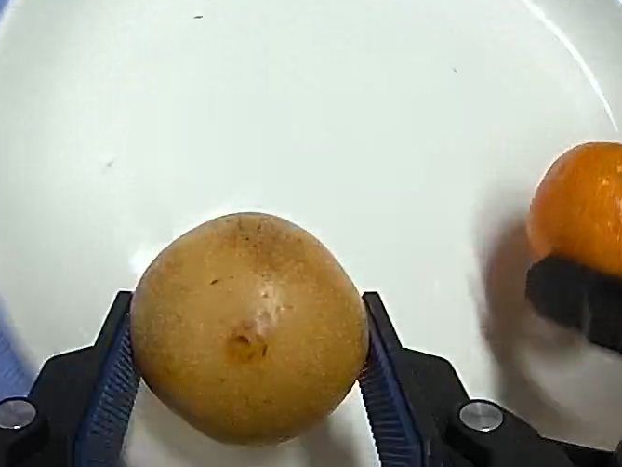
Give the depth of the white plate relative to the camera. Measure in cm. 20.8 centimetres
For a two-finger grasp, how wide is the tan round fruit at (249, 324) (cm)? 4.3 centimetres
